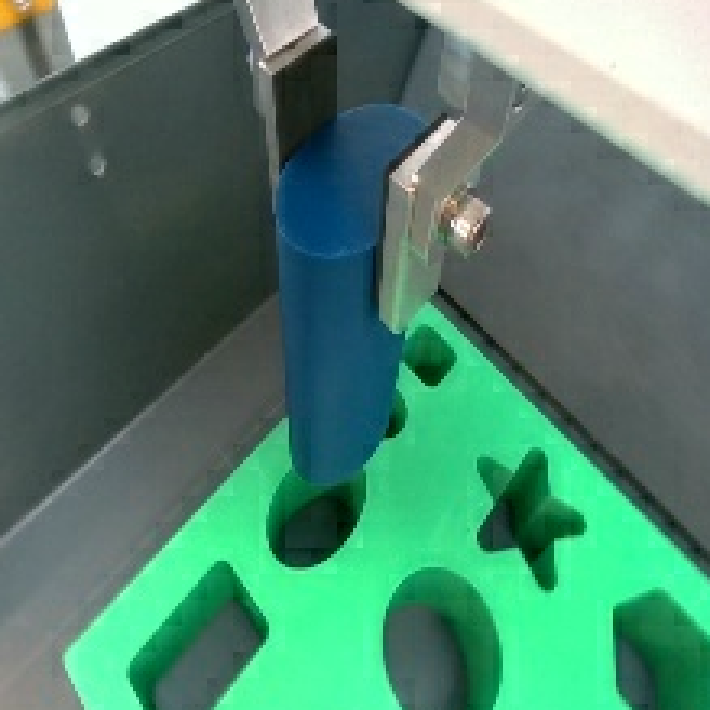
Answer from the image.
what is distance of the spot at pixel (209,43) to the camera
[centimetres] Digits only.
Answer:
26
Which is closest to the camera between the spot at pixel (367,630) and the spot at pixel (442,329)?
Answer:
spot at pixel (367,630)
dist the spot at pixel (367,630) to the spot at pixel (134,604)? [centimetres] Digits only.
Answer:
10
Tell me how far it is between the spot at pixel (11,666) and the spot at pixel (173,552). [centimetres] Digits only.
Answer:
10
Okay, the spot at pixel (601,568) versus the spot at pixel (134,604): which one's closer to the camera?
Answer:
spot at pixel (134,604)
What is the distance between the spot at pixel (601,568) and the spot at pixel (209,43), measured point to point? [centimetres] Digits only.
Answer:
28
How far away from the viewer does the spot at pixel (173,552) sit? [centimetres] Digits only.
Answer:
23
